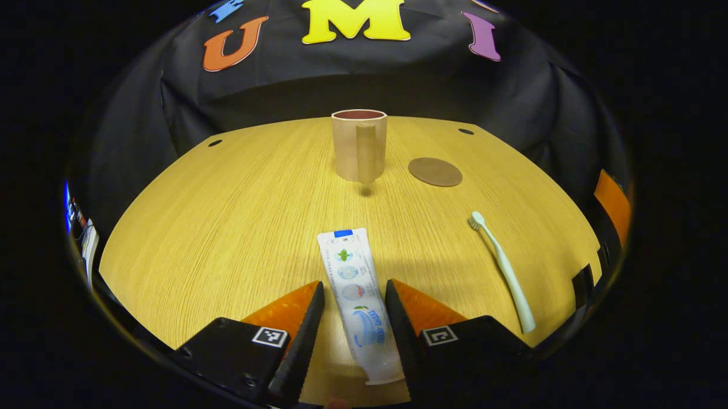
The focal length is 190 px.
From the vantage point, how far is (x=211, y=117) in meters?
0.489

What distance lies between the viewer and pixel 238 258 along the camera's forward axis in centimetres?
15.6

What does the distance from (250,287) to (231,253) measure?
0.178 ft

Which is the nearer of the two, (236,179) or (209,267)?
(209,267)

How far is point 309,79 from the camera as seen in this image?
47.5cm

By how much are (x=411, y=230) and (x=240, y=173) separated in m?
0.307

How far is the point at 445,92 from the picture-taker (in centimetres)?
52.8

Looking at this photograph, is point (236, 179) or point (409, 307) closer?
point (409, 307)

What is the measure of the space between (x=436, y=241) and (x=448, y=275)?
44mm

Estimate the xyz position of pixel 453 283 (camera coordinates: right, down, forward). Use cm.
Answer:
(8.2, 8.1, 14.5)

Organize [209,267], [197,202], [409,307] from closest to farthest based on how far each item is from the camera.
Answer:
1. [409,307]
2. [209,267]
3. [197,202]

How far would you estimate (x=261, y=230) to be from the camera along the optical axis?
189mm

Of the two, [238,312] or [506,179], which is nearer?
[238,312]

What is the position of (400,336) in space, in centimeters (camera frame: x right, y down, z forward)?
(2.2, 8.6, 8.3)

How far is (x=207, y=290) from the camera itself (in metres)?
0.121

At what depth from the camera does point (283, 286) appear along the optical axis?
140mm

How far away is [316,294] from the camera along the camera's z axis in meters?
0.117

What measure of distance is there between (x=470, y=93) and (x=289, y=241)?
767 mm

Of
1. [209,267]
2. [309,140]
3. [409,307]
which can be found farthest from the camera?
[309,140]

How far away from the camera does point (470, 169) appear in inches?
12.18

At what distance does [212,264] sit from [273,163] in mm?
234

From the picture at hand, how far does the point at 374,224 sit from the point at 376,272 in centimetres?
6.3

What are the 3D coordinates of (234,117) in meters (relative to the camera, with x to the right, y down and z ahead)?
(-0.486, -0.382, 0.523)
